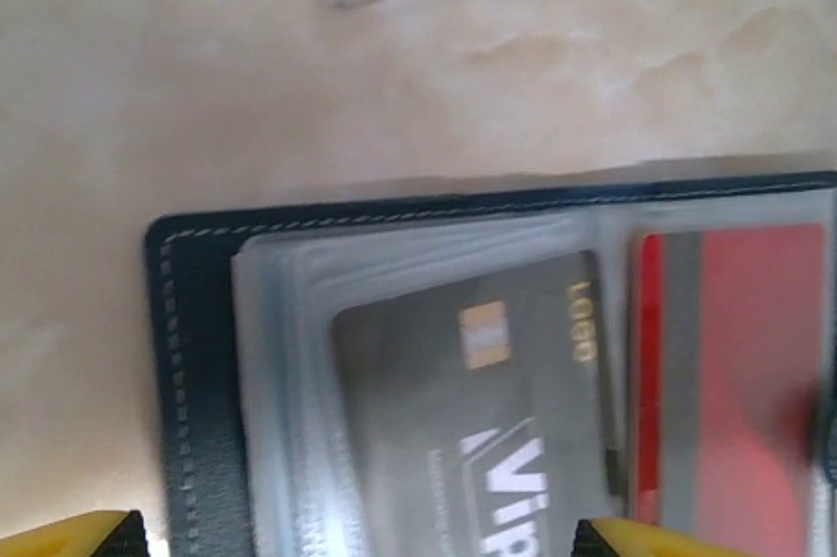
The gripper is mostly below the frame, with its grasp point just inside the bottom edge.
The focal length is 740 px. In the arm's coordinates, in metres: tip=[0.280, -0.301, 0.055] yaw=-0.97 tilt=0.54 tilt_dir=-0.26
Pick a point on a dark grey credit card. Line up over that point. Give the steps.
Dark grey credit card: at (472, 379)
Going straight down, the gripper lands at: (284, 471)
Gap right in the image ≈ 0.034 m
Gap up in the image ≈ 0.014 m
Image right, in the arm's axes = (cos(yaw), sin(yaw)) = (cos(-0.97), sin(-0.97)) = (0.565, -0.825)
Image up, in the arm's axes = (-sin(yaw), cos(yaw)) = (0.825, 0.565)
Move = gap right × image right + gap up × image up = 0.034 × (0.565, -0.825) + 0.014 × (0.825, 0.565) = (0.031, -0.020) m
Goal = tip + move = (0.280, -0.301) + (0.031, -0.020) = (0.311, -0.321) m
Distance to move = √(0.031² + (-0.020)²) = 0.037 m
Lined up already (within 0.02 m)? 0.037 ≥ 0.02, so no
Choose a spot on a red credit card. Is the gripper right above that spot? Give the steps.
Red credit card: at (729, 323)
Going straight down, the gripper lands at: (284, 471)
Gap right in the image ≈ 0.096 m
Gap up in the image ≈ 0.020 m
Image right, in the arm's axes = (cos(yaw), sin(yaw)) = (cos(-0.97), sin(-0.97)) = (0.565, -0.825)
Image up, in the arm's axes = (-sin(yaw), cos(yaw)) = (0.825, 0.565)
Move = gap right × image right + gap up × image up = 0.096 × (0.565, -0.825) + 0.020 × (0.825, 0.565) = (0.071, -0.068) m
Goal = tip + move = (0.280, -0.301) + (0.071, -0.068) = (0.351, -0.369) m
Distance to move = √(0.071² + (-0.068)²) = 0.098 m
Lined up (within 0.02 m)? 0.098 ≥ 0.02, so no
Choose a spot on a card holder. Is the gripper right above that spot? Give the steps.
Card holder: at (191, 248)
Going straight down, the gripper lands at: (284, 471)
Gap right in the image ≈ -0.013 m
Gap up in the image ≈ 0.037 m
Image right, in the arm's axes = (cos(yaw), sin(yaw)) = (cos(-0.97), sin(-0.97)) = (0.565, -0.825)
Image up, in the arm's axes = (-sin(yaw), cos(yaw)) = (0.825, 0.565)
Move = gap right × image right + gap up × image up = -0.013 × (0.565, -0.825) + 0.037 × (0.825, 0.565) = (0.023, 0.032) m
Goal = tip + move = (0.280, -0.301) + (0.023, 0.032) = (0.303, -0.269) m
Distance to move = √(0.023² + 0.032²) = 0.039 m
Lined up (within 0.02 m)? 0.039 ≥ 0.02, so no
